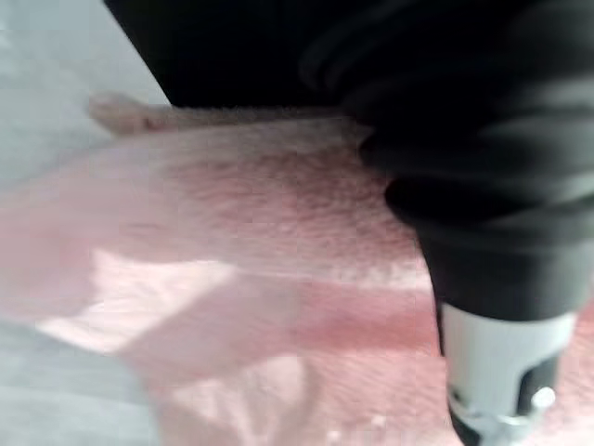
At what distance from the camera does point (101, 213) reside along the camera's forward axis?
0.414 ft

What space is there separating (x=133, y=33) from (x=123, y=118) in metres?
0.04

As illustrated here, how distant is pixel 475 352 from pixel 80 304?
17.7 centimetres

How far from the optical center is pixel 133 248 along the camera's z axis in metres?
0.13

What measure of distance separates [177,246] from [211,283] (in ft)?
0.08

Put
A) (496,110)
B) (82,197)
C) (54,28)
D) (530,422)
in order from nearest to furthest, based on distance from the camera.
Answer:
(496,110) < (530,422) < (82,197) < (54,28)

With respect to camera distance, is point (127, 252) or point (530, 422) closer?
point (530, 422)

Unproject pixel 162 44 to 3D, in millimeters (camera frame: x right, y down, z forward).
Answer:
(-42, -59, 88)

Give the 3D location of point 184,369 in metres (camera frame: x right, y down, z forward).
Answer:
(-0.069, 0.075, 0.168)

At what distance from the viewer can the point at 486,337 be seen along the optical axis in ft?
0.21

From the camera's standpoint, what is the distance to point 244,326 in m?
0.15

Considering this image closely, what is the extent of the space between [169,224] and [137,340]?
79 mm

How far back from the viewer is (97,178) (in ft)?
0.40

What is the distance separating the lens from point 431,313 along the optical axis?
0.442 ft

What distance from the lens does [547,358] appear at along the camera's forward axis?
0.214 ft

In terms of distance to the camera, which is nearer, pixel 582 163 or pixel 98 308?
pixel 582 163

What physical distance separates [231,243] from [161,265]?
0.04 m

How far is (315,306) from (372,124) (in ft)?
0.30

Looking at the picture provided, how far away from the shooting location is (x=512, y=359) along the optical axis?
0.06 meters

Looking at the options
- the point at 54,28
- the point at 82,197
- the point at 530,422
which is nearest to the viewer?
the point at 530,422

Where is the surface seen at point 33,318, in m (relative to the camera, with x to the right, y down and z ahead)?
(-0.143, 0.042, 0.154)

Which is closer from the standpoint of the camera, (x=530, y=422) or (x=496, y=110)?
(x=496, y=110)

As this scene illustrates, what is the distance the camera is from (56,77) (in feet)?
0.58
